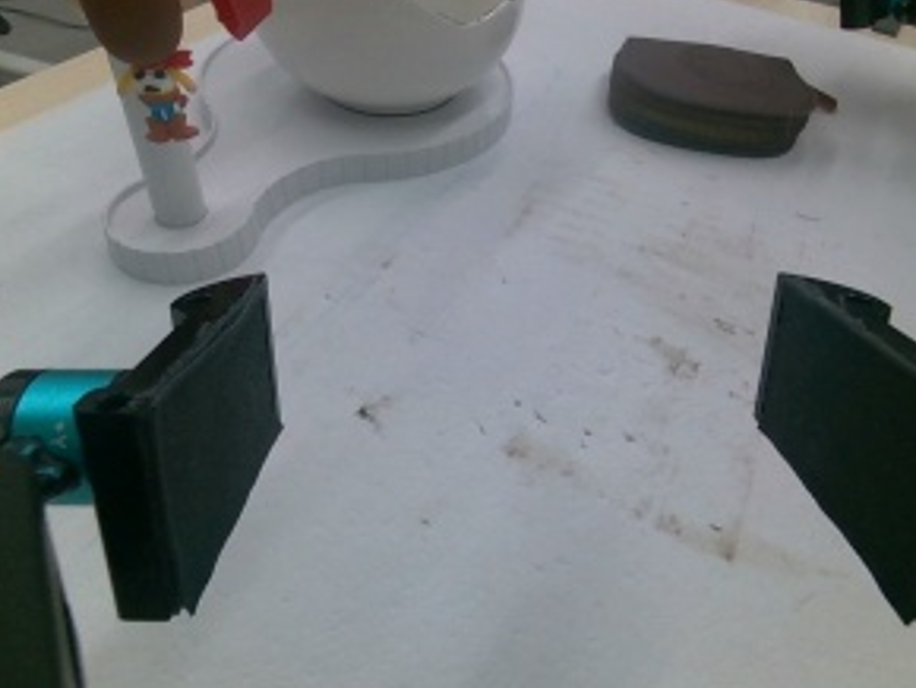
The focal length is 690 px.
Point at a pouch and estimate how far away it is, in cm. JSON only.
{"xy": [718, 93], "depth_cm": 36.0}
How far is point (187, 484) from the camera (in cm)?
7.6
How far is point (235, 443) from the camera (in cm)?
8.8
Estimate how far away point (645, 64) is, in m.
0.378
